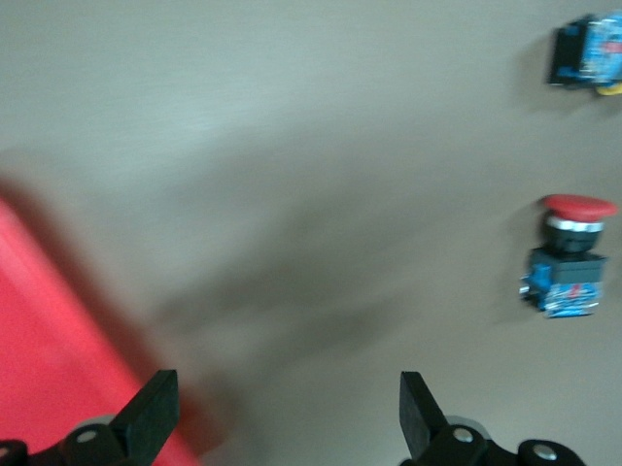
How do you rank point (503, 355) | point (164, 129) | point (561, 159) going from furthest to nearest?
point (503, 355) > point (561, 159) > point (164, 129)

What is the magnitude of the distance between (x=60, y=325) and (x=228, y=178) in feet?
0.389

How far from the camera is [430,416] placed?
0.116 m

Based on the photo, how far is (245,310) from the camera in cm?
24.0

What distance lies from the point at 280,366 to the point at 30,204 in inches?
6.93

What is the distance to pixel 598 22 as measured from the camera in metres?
0.210

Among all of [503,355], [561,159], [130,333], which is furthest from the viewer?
[503,355]

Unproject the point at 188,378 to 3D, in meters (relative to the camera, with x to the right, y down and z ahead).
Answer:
(-0.082, 0.092, 0.243)

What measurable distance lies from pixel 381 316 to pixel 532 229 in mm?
122

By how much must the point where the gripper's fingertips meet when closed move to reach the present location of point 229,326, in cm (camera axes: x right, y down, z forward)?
(-4.4, -0.5, 7.7)

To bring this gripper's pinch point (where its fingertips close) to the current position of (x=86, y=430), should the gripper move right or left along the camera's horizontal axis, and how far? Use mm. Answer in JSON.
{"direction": "left", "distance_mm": 53}

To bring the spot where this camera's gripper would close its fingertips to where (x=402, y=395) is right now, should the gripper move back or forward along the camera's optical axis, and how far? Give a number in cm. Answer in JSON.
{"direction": "back", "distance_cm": 2.1}

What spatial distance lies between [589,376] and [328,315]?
8.96 inches

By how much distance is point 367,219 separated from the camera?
24.0 centimetres

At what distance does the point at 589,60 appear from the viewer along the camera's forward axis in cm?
21.3

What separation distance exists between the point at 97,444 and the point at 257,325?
0.146 meters

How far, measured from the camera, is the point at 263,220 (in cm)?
22.9

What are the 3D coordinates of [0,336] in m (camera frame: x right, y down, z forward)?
(-0.183, 0.058, 0.218)

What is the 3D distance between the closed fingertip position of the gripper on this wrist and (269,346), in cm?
8.7

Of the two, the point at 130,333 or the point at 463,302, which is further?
the point at 463,302

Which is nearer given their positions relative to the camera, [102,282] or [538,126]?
[102,282]

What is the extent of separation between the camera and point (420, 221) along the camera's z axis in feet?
0.808

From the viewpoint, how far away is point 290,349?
252 millimetres

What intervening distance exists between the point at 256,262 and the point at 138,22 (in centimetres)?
14.5

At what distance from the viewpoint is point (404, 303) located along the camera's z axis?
0.258 m

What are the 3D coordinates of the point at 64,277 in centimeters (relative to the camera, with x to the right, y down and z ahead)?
(-14.4, 2.3, 21.5)

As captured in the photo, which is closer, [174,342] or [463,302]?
[174,342]
